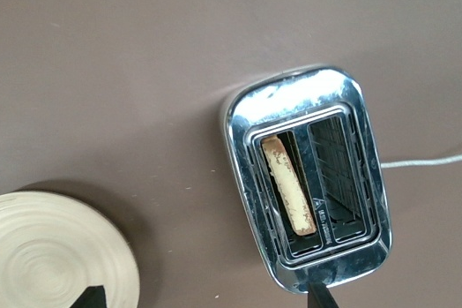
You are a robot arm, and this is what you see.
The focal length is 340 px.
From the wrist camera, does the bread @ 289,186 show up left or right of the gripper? right
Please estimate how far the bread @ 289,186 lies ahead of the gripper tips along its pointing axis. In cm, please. 20.4 cm
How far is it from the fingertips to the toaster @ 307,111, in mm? 237 mm
